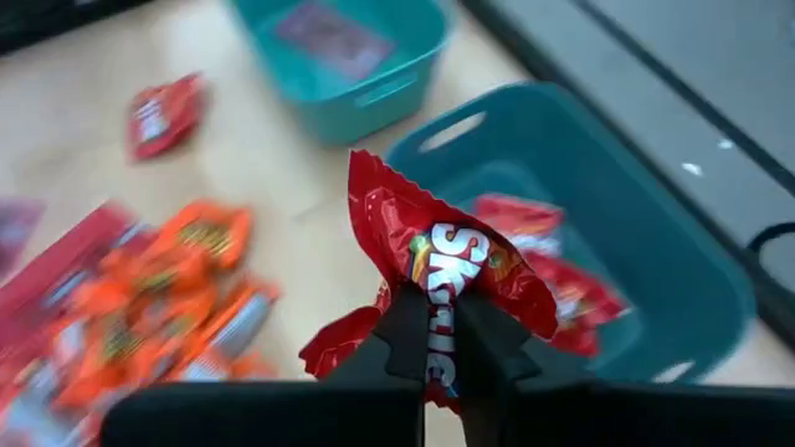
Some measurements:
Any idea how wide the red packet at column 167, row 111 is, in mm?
65 millimetres

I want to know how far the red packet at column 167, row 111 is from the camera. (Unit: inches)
14 inches

